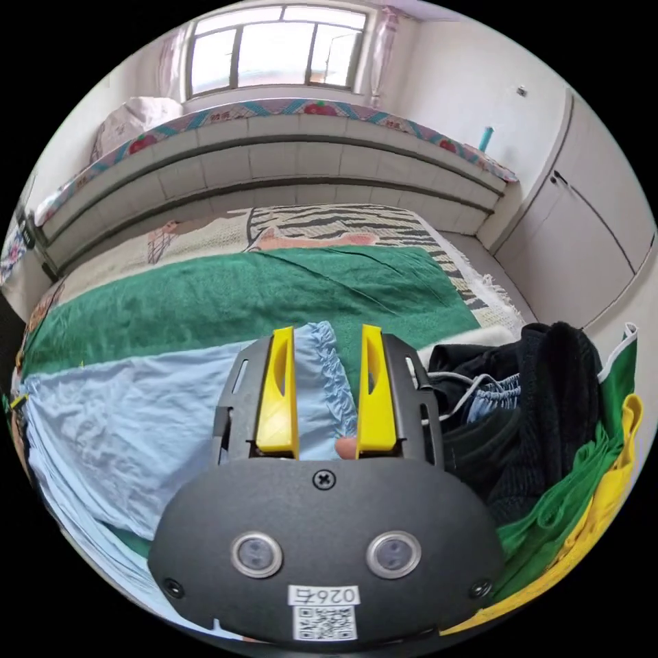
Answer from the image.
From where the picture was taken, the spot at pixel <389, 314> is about 50.1 cm away.
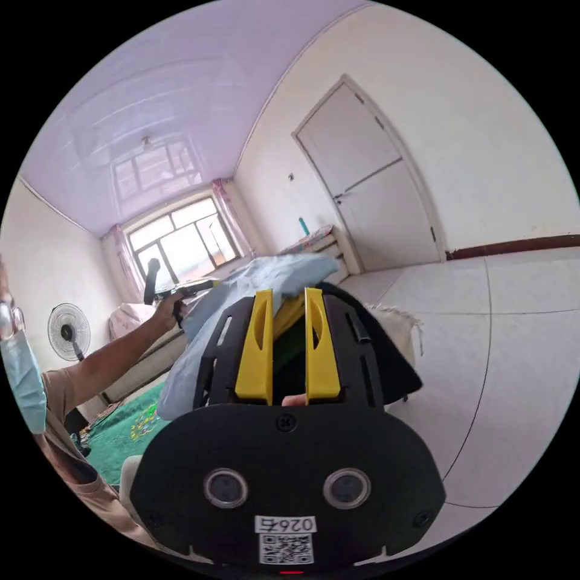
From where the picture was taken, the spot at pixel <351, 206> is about 261.1 cm away.
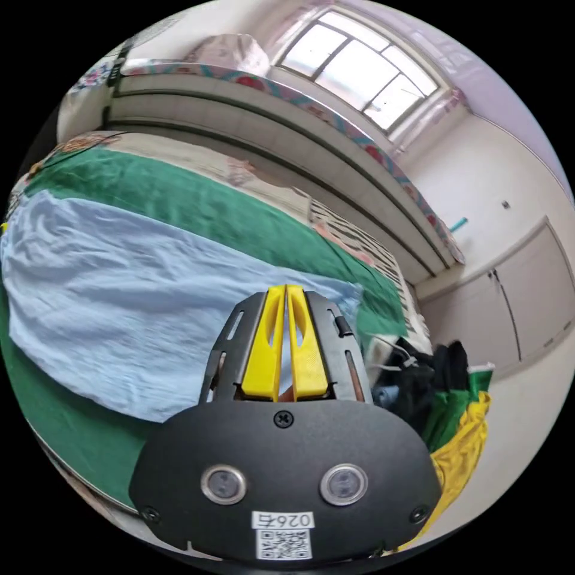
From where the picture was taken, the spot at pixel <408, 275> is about 267.9 cm away.
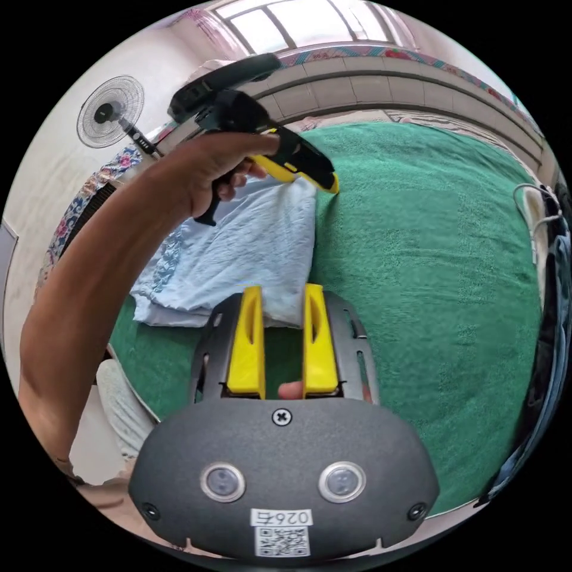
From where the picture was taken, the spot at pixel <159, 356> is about 40.5 cm away.
